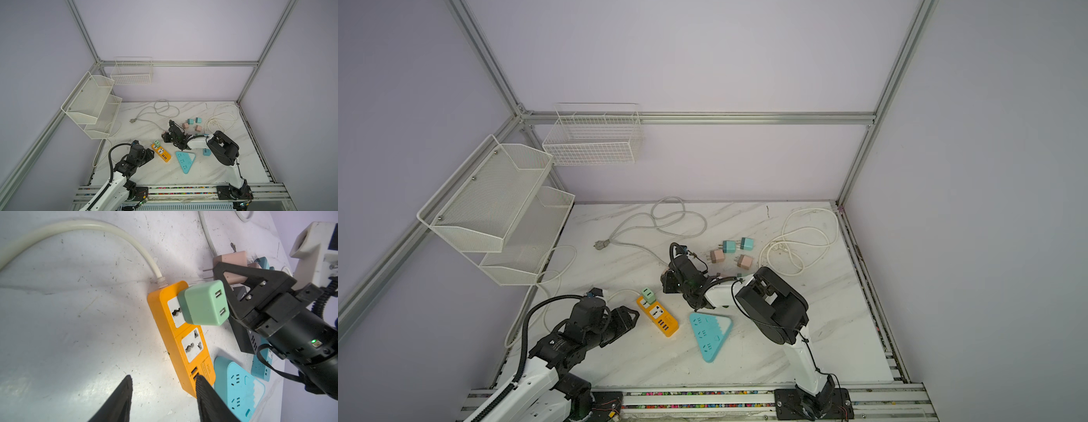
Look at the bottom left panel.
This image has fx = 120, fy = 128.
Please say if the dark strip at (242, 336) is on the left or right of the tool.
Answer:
Right
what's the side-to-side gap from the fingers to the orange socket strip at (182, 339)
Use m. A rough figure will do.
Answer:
0.02 meters to the right
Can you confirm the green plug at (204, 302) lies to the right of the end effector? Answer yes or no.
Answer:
Yes
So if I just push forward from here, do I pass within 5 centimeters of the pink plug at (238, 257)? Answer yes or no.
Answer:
No
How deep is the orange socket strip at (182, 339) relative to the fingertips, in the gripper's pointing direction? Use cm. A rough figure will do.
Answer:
About 6 centimeters
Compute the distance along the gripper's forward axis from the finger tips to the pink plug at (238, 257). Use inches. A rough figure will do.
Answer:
About 5 inches
